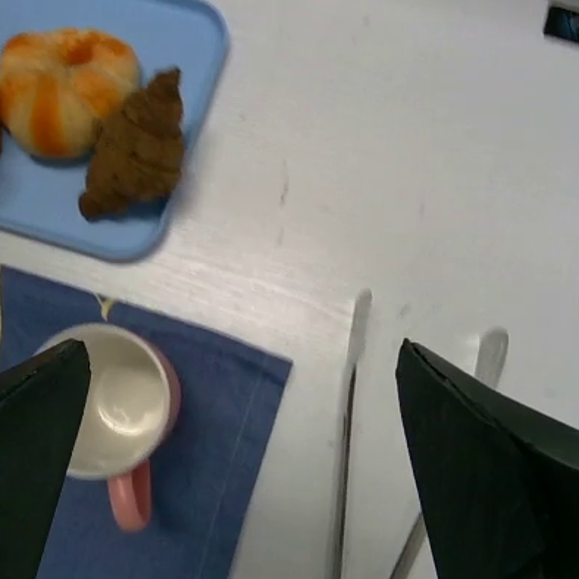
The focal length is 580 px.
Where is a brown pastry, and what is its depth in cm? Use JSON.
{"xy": [140, 147], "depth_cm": 37.7}
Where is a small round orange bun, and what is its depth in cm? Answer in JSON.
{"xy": [62, 81], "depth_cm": 40.4}
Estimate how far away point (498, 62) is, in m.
0.46
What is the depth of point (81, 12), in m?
0.47
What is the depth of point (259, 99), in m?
0.46
